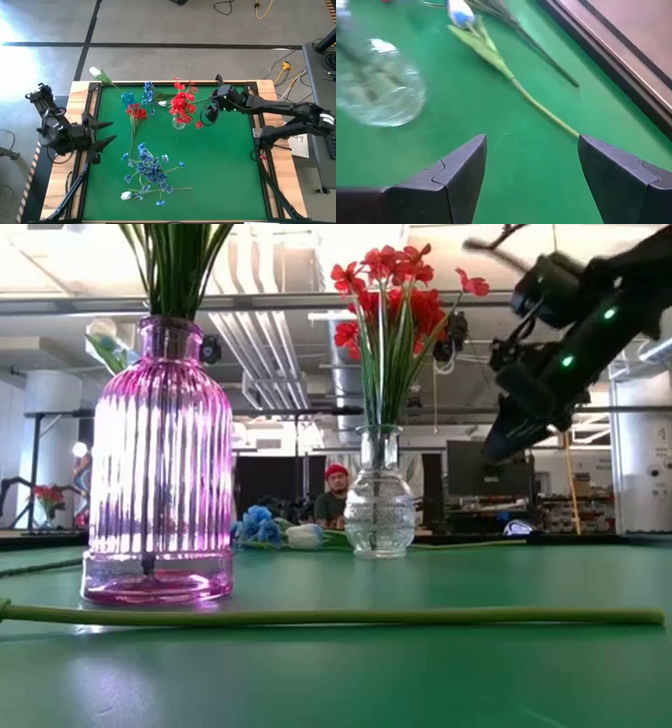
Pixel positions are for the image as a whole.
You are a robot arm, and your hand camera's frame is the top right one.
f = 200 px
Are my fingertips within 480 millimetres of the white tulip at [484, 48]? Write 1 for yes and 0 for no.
1
